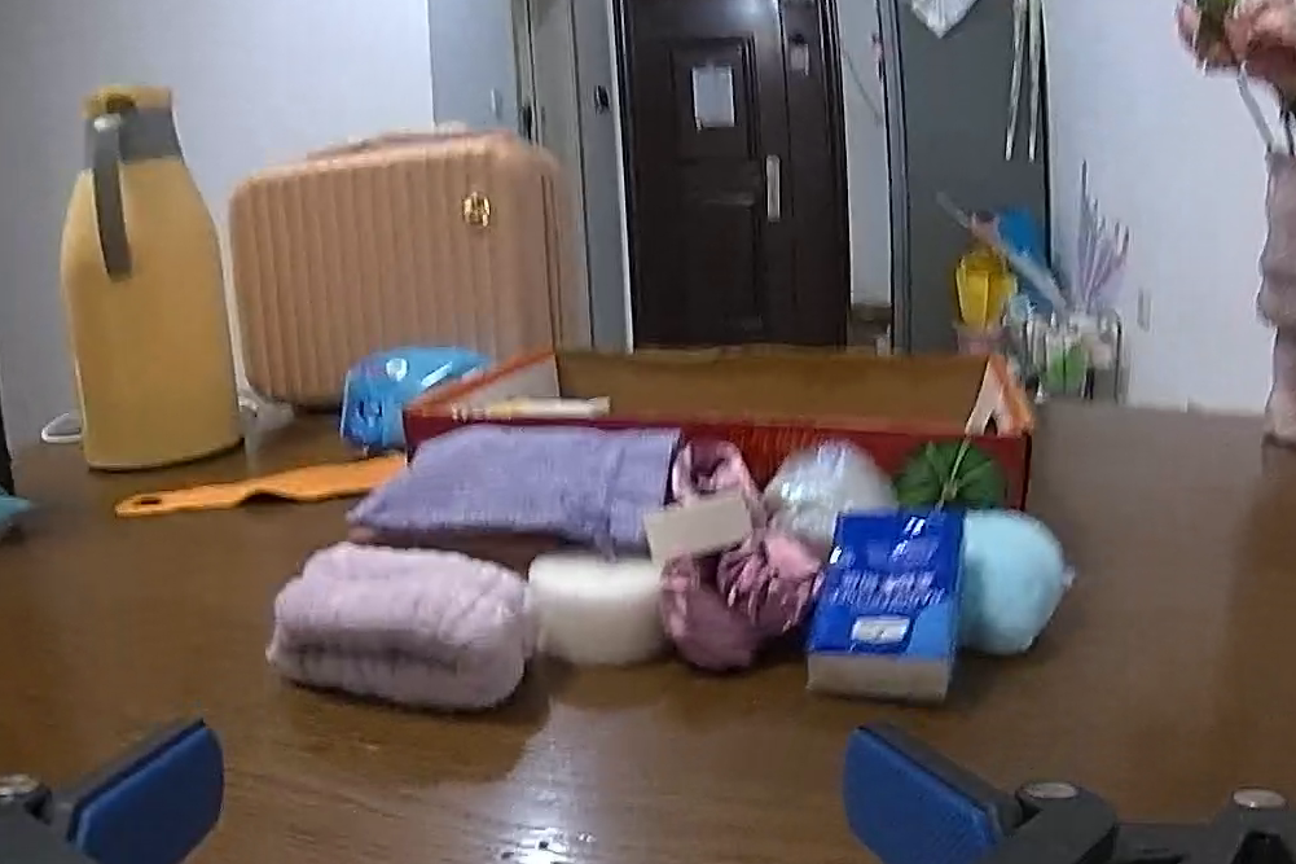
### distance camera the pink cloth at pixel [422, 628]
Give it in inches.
13.1

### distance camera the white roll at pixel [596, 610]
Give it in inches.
14.5

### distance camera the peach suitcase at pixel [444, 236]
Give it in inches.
31.0

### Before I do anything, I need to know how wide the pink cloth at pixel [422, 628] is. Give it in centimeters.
5.9

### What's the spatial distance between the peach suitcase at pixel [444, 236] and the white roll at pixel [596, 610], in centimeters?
50.7

